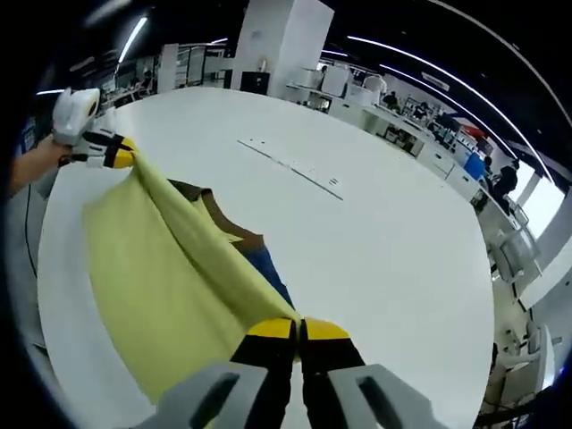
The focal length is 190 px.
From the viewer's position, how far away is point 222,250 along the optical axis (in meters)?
0.15

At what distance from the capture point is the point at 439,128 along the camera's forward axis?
3.33 metres

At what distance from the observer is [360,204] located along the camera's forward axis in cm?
32.2

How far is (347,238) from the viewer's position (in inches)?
10.26

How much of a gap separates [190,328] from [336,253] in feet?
0.62

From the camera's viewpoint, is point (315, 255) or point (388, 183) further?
point (388, 183)

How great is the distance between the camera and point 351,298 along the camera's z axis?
0.651 feet

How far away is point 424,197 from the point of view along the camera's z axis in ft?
1.37

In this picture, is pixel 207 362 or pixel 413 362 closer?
pixel 207 362

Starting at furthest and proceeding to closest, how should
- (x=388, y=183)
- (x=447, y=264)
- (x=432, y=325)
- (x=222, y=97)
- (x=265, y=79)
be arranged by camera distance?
(x=265, y=79) > (x=222, y=97) > (x=388, y=183) > (x=447, y=264) > (x=432, y=325)

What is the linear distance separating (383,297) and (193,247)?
224 mm

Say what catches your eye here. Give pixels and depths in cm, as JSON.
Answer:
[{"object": "table", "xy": [393, 250], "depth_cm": 26.2}, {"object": "garment", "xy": [160, 268], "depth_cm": 15.7}]

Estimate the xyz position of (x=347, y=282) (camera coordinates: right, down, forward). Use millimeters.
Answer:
(63, 66, 212)

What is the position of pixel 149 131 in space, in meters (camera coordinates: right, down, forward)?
(-0.457, -0.303, 0.407)

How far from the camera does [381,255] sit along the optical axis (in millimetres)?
251

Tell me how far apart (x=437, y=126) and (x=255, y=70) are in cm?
455.4

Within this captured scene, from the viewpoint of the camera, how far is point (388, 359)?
150 mm

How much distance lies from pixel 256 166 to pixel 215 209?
14.0 centimetres
